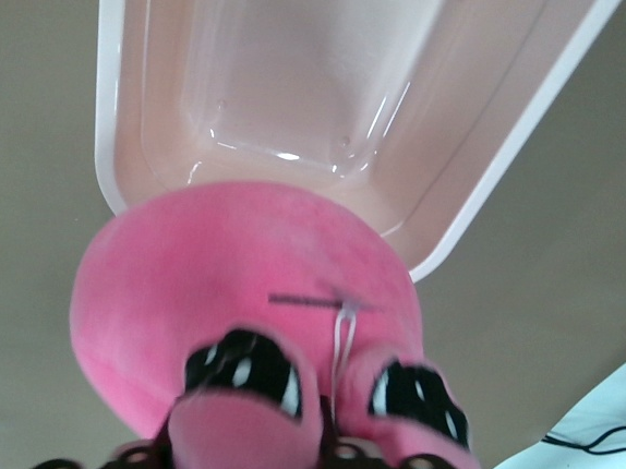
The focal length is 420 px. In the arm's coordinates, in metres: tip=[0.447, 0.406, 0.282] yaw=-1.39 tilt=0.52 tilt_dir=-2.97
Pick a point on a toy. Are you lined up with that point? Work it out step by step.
Toy: pixel (231, 302)
Spot straight below the gripper: (264, 151)
Error right in the picture ~ -0.009 m
Error up in the picture ~ 0.028 m (measured in the arm's xy plane; from this camera angle, the point appears below the landing spot)
Picture right, in the arm's axes = (cos(yaw), sin(yaw)) = (cos(-1.39), sin(-1.39)) = (0.180, -0.984)
Picture up, in the arm's axes = (-sin(yaw), cos(yaw)) = (0.984, 0.180)
Move = error right * picture right + error up * picture up = -0.009 * (0.180, -0.984) + 0.028 * (0.984, 0.180) = (0.026, 0.014) m
Target = tip + move = (0.447, 0.406) + (0.026, 0.014) = (0.473, 0.420) m
Length of the move = sqrt(0.026**2 + 0.014**2) = 0.030 m
Lined up (within 0.02 m)? 0.030 >= 0.02, so no
